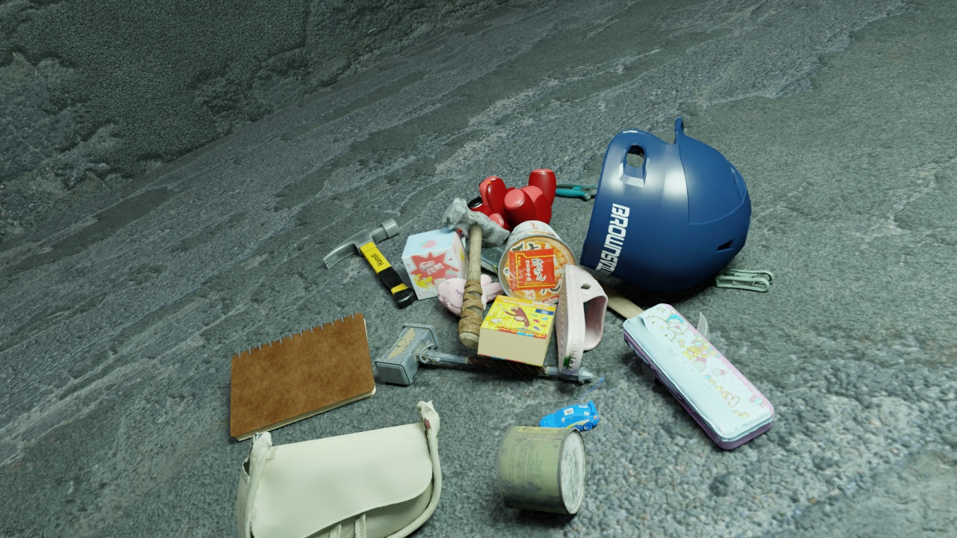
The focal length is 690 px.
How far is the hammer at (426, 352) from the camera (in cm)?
98.1
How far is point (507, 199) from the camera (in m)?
1.247
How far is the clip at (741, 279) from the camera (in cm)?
98.0
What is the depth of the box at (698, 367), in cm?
82.5
